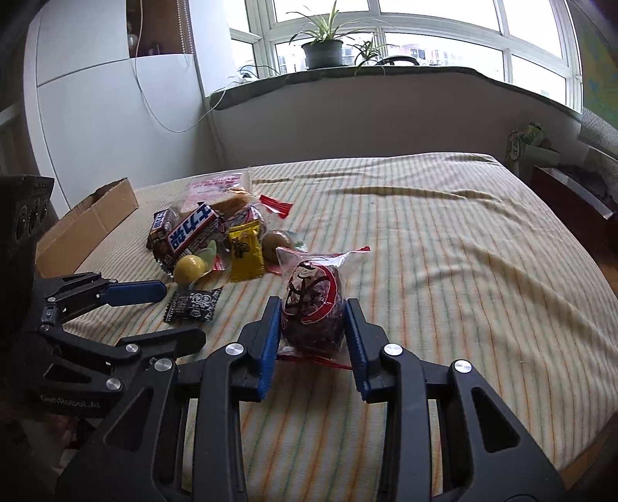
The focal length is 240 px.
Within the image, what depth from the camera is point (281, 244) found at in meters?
0.178

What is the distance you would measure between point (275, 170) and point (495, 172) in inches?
13.37

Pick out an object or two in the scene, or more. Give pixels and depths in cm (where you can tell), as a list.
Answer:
- clear-wrapped dark red snack [312, 305]
- striped bedsheet [464, 270]: 14.2 cm
- cardboard box [89, 224]

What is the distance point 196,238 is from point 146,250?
0.337 feet

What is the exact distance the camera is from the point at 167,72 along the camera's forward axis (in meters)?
0.505

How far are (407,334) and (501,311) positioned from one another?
0.221ft

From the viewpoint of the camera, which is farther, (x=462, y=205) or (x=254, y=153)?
(x=254, y=153)

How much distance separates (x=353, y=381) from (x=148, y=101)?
782 millimetres

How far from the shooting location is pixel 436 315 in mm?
121

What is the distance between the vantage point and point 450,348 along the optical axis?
103 mm

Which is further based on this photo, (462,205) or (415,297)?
(462,205)

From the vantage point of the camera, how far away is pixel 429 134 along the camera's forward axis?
0.629m

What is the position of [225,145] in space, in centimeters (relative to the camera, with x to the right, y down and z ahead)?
(-32.1, -37.6, 81.2)

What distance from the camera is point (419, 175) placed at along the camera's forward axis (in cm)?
27.8

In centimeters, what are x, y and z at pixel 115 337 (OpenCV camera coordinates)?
(-15.6, 7.5, 13.2)

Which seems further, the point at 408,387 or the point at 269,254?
the point at 269,254

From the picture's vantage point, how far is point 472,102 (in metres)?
0.520

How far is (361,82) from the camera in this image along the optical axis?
58.4cm
